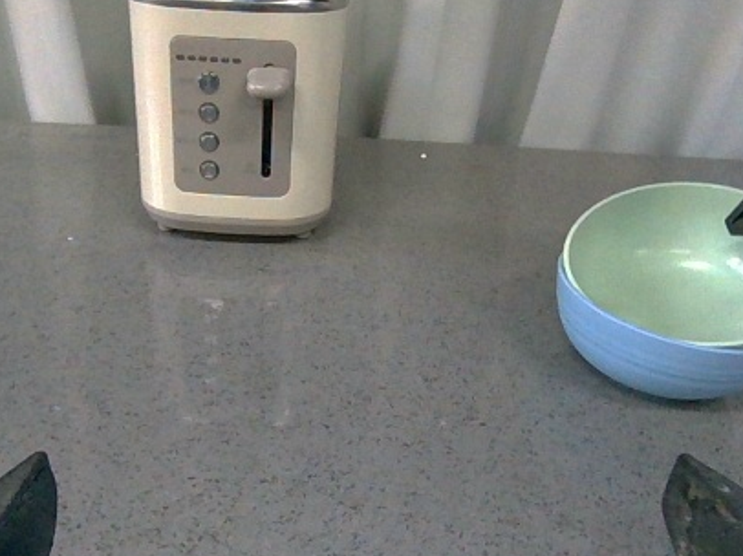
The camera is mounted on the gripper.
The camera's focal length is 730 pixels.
side offset from the fingertips to the round pale mint-green matte bowl at pixel column 654, row 253 (meters)	right by 0.228
TCP approach distance the round pale mint-green matte bowl at pixel column 654, row 253 (meters)	0.348
